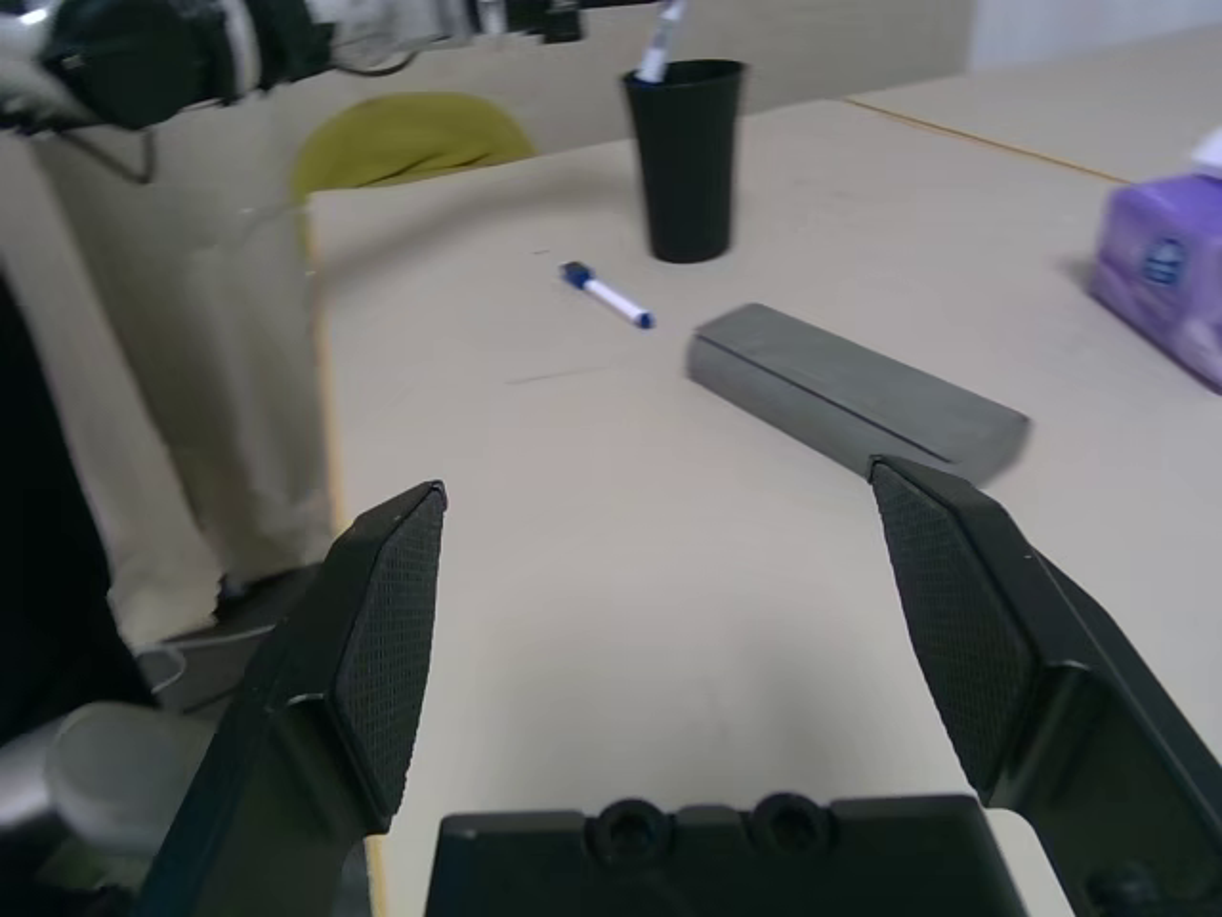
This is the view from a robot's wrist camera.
Report the depth value at the black cup near column 692, row 159. In inches, please. A rough figure will do. Format: JSON
=> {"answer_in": 19}
What is the distance between the black cup near column 692, row 159 and the loose marker near column 606, row 300, measured point to point (inches)? A rough figure will do. Format: JSON
=> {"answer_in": 4}
Which is at less depth: the loose marker near column 606, row 300 or the grey case near column 856, row 394? Format: JSON
=> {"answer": "grey case"}
Before I go further, how long is the grey case near column 856, row 394 (inches)? A rough figure will do. Format: JSON
=> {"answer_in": 6}
